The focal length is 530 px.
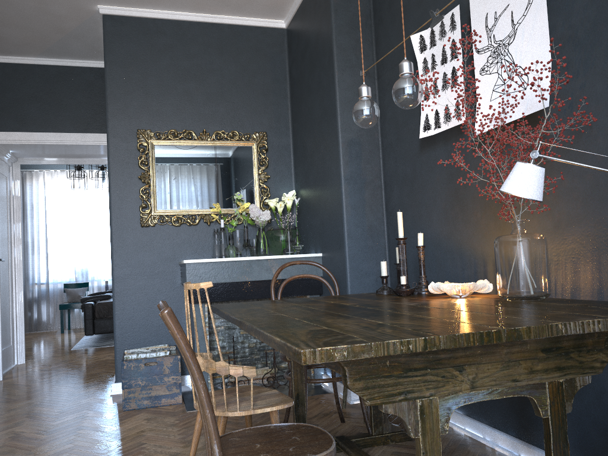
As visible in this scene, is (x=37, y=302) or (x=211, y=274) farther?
(x=37, y=302)

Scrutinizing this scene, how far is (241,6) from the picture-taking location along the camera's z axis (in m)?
4.25

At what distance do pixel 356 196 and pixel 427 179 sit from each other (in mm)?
598

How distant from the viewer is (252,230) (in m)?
4.37

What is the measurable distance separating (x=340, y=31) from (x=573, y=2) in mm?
1815

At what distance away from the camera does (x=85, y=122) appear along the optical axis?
5.13 metres

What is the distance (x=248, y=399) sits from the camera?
2075mm

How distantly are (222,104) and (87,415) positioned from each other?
2556mm

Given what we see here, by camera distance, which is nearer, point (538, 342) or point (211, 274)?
point (538, 342)

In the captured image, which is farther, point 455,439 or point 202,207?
point 202,207

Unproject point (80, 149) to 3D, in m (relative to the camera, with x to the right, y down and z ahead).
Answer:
(-2.35, -0.91, 5.54)

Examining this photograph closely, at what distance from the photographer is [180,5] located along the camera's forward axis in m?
4.18

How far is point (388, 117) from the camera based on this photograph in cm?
343

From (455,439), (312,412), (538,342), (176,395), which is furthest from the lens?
(176,395)

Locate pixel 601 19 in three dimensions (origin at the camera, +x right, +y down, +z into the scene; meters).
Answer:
(1.03, -0.75, 1.82)

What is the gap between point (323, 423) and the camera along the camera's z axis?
9.71 feet

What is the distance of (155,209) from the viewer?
13.6 ft

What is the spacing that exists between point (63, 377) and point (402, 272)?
11.8ft

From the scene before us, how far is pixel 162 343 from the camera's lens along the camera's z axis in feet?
13.5

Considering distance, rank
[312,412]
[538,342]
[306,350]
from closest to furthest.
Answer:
1. [306,350]
2. [538,342]
3. [312,412]

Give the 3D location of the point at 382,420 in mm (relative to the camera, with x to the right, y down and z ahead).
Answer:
(382, 902, 2576)

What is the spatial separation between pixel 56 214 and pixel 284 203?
21.4ft

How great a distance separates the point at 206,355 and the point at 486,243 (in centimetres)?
138
